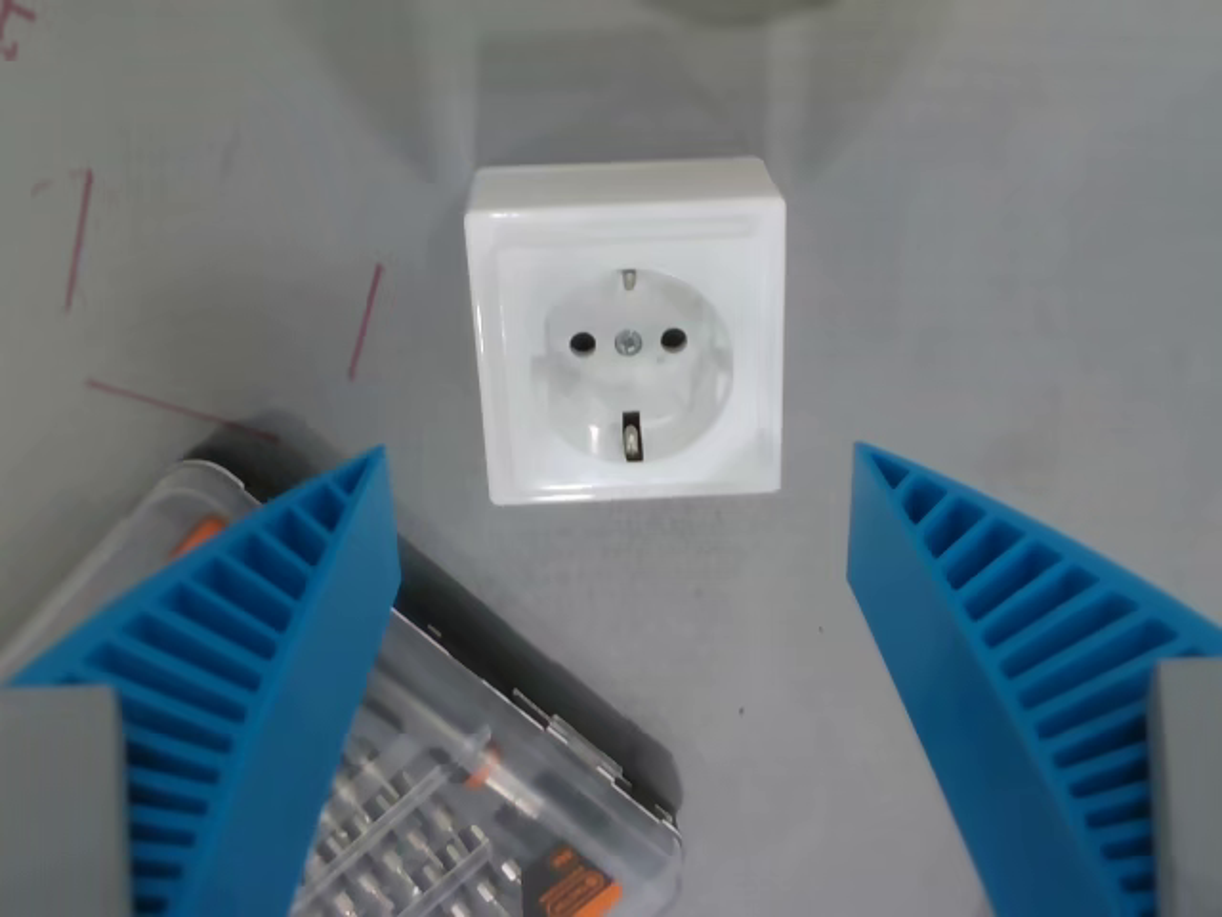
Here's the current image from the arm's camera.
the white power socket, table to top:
4.9 centimeters
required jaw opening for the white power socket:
5.9 centimeters
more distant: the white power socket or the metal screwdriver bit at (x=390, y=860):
The metal screwdriver bit
